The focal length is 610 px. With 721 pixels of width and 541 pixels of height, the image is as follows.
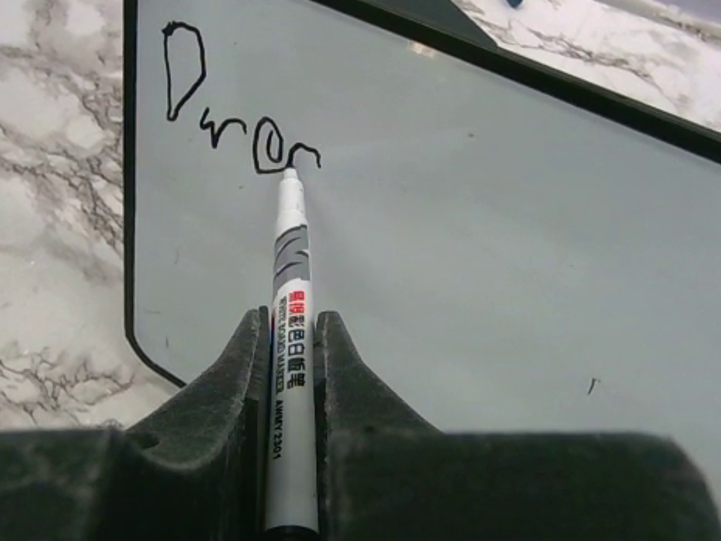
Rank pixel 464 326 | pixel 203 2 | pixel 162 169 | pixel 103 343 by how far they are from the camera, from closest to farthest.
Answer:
pixel 203 2 → pixel 464 326 → pixel 162 169 → pixel 103 343

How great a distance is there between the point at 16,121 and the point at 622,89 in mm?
451

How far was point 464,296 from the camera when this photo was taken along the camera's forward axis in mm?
200

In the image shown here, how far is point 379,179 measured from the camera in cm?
18.9

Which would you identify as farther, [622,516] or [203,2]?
[203,2]

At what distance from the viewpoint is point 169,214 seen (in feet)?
0.783

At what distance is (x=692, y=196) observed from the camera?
0.503 ft

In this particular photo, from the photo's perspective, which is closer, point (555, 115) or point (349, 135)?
point (555, 115)

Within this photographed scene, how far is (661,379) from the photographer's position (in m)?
0.186

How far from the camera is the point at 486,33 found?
1.515 feet

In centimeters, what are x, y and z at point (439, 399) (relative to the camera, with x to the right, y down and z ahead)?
(2.9, 4.8, 23.1)

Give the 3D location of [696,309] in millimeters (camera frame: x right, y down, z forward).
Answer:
(91, 10, 170)

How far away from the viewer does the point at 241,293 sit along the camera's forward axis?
0.245 meters

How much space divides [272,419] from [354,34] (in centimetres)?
11.1

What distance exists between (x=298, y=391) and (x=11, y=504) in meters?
0.085

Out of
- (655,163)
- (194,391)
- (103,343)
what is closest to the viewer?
(194,391)

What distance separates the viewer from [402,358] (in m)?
0.227

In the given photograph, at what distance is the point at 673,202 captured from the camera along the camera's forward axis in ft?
0.512

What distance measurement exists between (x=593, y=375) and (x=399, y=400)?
12.3 cm

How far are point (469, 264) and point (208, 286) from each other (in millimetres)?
114

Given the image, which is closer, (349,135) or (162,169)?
(349,135)

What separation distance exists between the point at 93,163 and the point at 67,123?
0.045 meters

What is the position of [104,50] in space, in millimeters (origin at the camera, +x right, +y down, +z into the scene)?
(-198, -170, 451)
